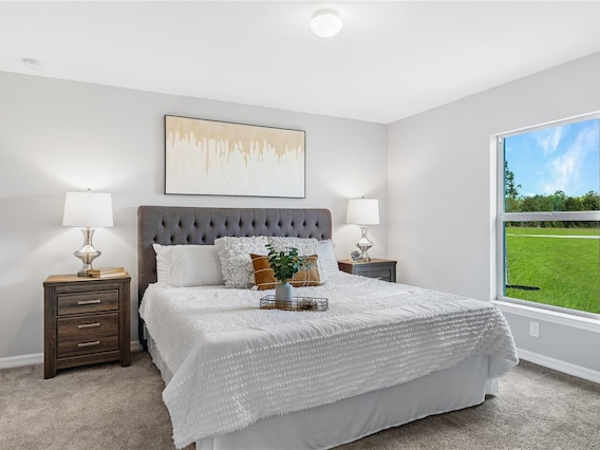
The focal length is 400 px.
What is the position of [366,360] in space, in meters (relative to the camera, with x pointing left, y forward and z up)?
(-0.34, 2.07, -0.71)

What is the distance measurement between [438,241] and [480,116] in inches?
53.4

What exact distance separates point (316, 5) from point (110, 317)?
2.74 m

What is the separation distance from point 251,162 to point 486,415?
9.96 feet

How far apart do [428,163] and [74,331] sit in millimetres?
3855

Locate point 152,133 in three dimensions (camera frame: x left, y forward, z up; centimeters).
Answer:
(142, 379, 88)

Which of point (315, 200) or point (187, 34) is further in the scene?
point (315, 200)

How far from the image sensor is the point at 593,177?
321 centimetres

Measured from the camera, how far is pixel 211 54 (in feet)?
9.79

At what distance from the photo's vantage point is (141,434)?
2.18 metres

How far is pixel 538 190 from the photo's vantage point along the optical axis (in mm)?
3621

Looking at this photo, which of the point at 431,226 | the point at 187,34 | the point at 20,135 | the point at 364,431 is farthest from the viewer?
the point at 431,226

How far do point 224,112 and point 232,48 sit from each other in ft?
4.16

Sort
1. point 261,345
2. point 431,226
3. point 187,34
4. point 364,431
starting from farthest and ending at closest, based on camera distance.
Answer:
point 431,226 > point 187,34 > point 364,431 > point 261,345

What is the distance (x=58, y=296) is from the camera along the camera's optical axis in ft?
9.83

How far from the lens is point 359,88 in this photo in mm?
3765

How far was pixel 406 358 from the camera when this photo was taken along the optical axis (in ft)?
7.19

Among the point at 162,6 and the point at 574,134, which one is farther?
the point at 574,134

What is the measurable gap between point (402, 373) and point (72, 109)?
135 inches

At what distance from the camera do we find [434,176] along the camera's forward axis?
4451 mm

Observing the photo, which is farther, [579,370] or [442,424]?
[579,370]

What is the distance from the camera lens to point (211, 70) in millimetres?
3290

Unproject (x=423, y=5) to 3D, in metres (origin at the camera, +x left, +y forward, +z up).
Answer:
(-0.72, 2.34, 1.29)
